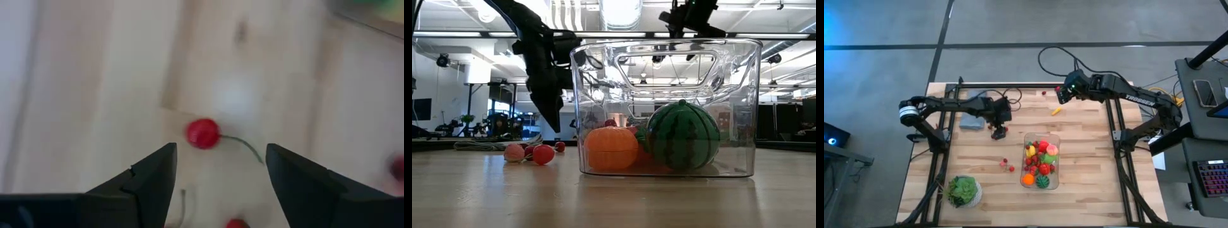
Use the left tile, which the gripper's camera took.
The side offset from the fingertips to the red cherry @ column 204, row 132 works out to 10 millimetres to the left.
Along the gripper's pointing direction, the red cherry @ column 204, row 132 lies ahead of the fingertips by 28 millimetres.
